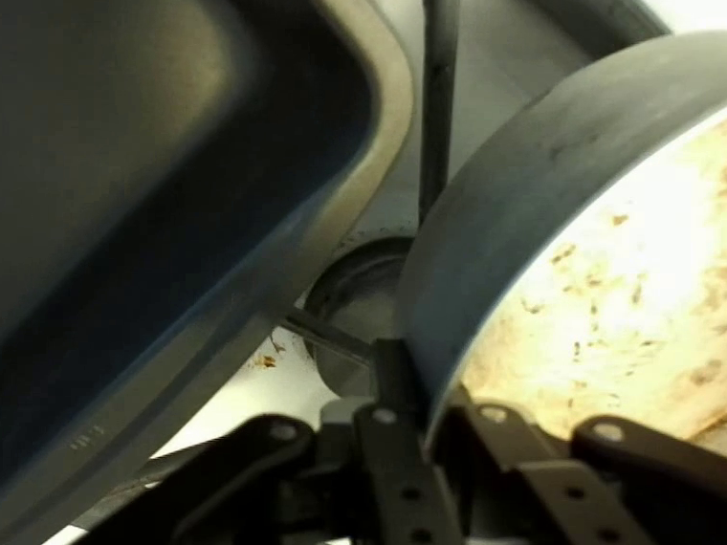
The distance from the camera to the spot at pixel x=382, y=17 is 13 cm.
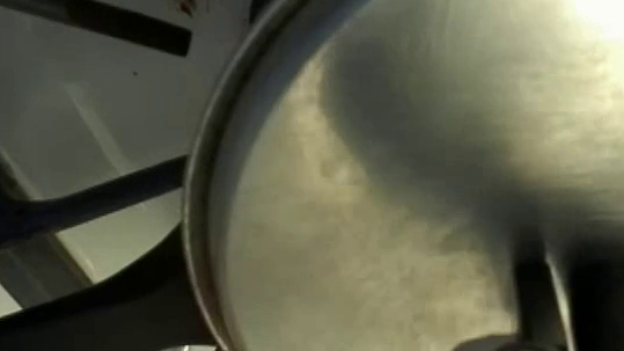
The distance from the camera to the spot at pixel x=28, y=323 is 20 cm.
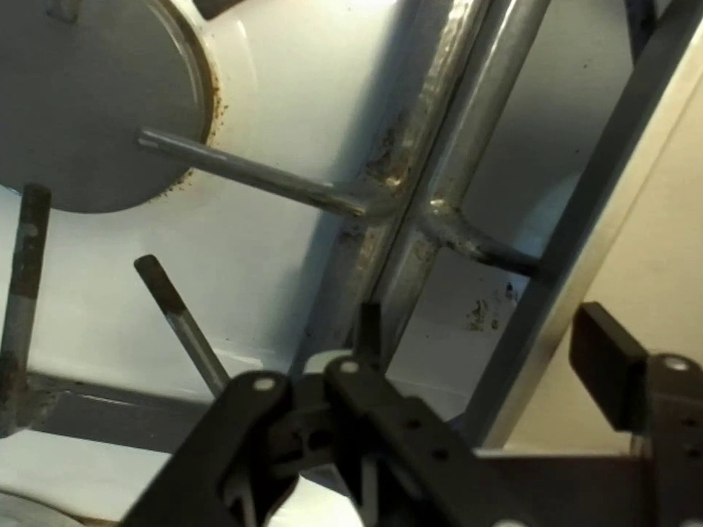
The distance from the camera to the grate bars at x=380, y=184 is 19 cm.
